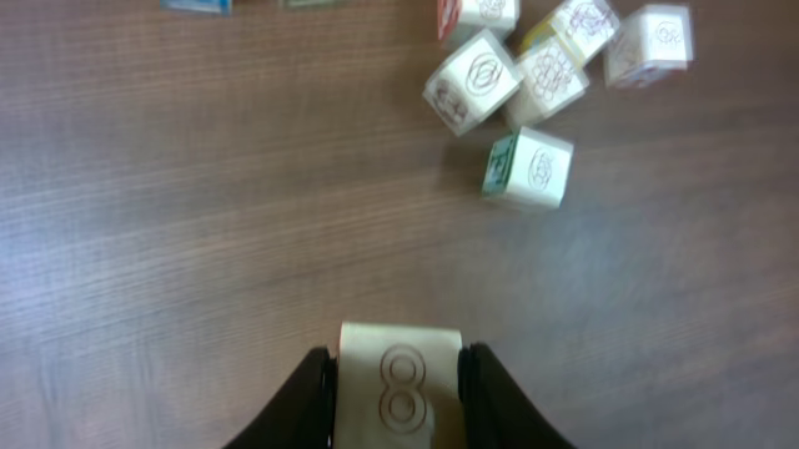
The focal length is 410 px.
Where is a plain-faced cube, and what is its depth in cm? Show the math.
Position in the image: (476, 80)
Edges: (437, 112), (507, 55)
Apparent span = sqrt((507 - 437)**2 + (112 - 55)**2) = 90 px
Real span ~ 4.3 cm
Depth = focal length * real span / apparent span = 410 * 4.3 / 90 = 19.6 cm
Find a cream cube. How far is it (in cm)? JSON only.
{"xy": [456, 31], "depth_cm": 19.8}
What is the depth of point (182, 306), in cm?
17.8
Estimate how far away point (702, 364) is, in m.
0.249
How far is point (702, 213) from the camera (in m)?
0.256
